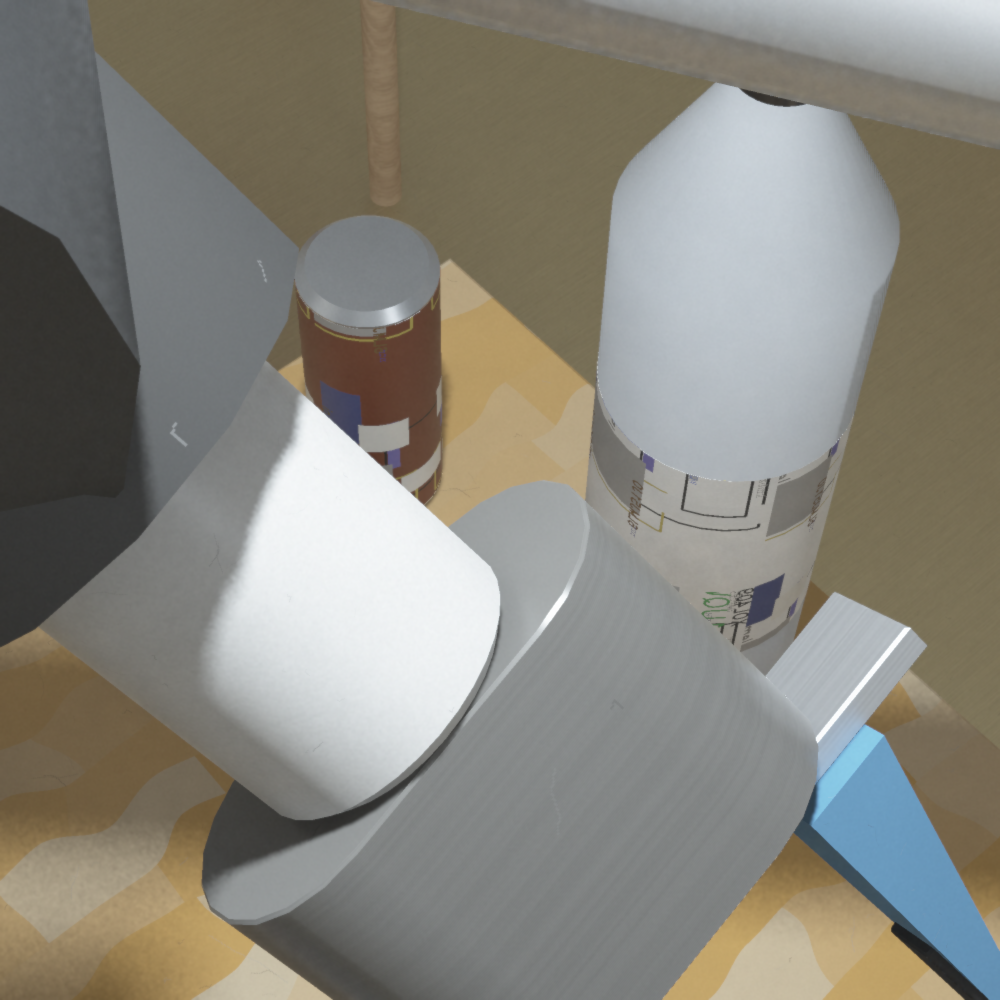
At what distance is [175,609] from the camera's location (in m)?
0.270

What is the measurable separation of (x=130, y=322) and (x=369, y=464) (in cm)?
6.9

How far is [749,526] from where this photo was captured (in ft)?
2.270

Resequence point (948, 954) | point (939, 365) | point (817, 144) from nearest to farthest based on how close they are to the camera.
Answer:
point (948, 954) → point (817, 144) → point (939, 365)

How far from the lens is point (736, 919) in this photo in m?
0.749

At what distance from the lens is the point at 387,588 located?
28.3cm

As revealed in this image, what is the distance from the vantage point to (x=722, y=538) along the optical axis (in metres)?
0.697

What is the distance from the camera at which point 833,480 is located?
0.708m

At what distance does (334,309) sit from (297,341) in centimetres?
99.6

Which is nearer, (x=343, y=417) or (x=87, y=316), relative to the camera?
(x=87, y=316)

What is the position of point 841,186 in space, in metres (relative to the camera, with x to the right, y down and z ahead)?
(0.098, -0.090, 0.592)

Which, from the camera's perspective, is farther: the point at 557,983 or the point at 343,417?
the point at 343,417

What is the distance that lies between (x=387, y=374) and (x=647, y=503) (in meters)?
0.120

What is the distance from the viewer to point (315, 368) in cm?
76.8

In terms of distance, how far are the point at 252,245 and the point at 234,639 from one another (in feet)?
0.171

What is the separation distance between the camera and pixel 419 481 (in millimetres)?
826

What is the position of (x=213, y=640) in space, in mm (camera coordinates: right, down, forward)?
(-38, 19, 273)
